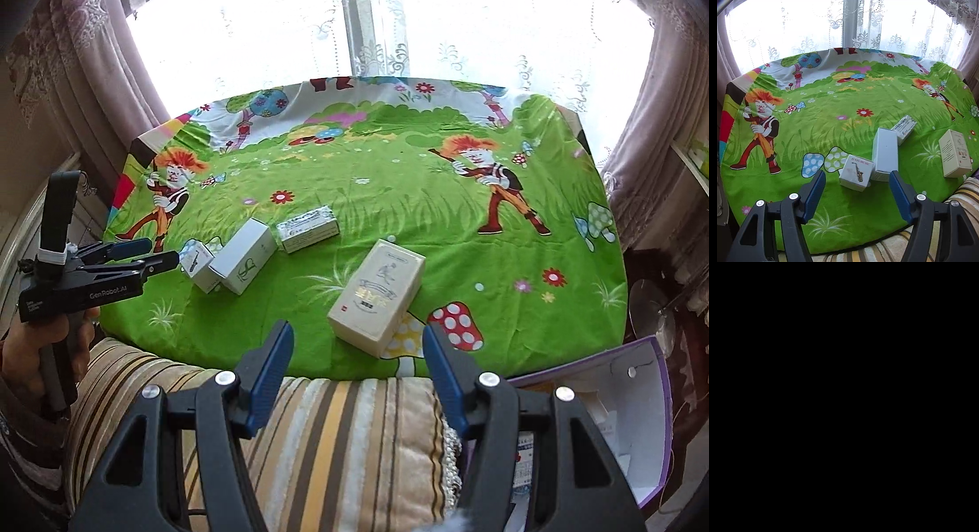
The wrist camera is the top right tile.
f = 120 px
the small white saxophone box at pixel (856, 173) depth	0.166 m
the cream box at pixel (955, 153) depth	0.175 m
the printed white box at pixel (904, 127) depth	0.243 m
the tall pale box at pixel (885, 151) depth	0.188 m
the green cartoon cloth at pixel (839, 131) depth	0.266 m
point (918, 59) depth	0.543 m
